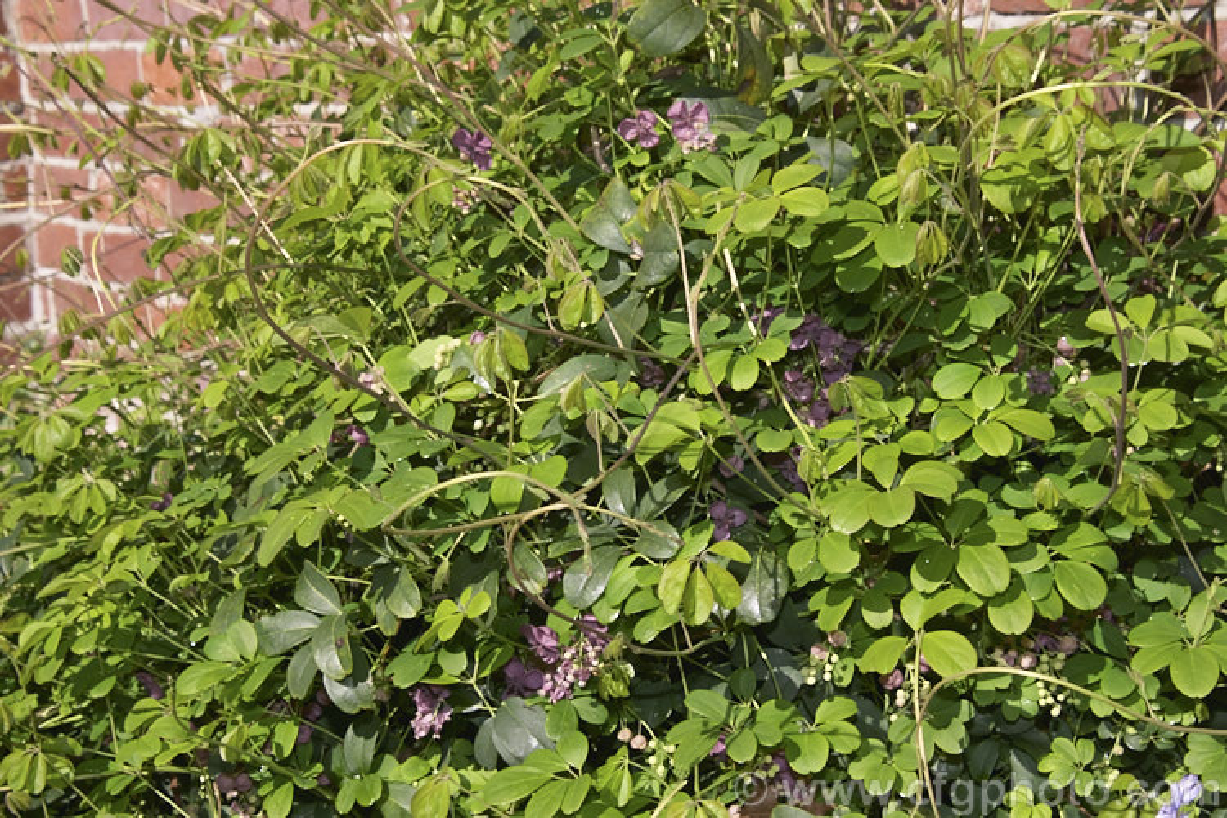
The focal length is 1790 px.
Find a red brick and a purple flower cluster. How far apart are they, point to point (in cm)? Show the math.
Red brick: pixel (110, 62), depth: about 249.6 cm
Purple flower cluster: pixel (828, 364), depth: about 153.2 cm
Offset across the image: about 98.9 cm
Depth offset = 249.6 - 153.2 = 96.4 cm
Distance = sqrt(offset across the image^2 + depth offset^2) = sqrt(98.9^2 + 96.4^2) = 138.1 cm
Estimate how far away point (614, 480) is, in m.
1.44
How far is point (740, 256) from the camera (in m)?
1.55
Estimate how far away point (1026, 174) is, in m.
1.49
